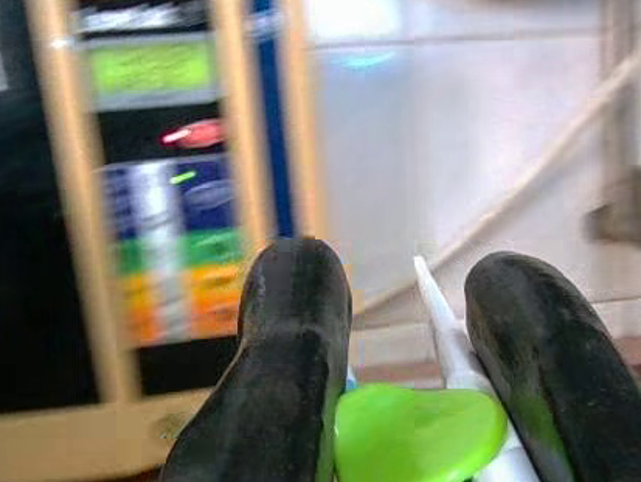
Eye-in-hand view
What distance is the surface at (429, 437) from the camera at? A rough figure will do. 0.08 m
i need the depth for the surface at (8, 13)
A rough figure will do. 0.33 m
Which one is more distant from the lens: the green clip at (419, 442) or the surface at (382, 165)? the surface at (382, 165)
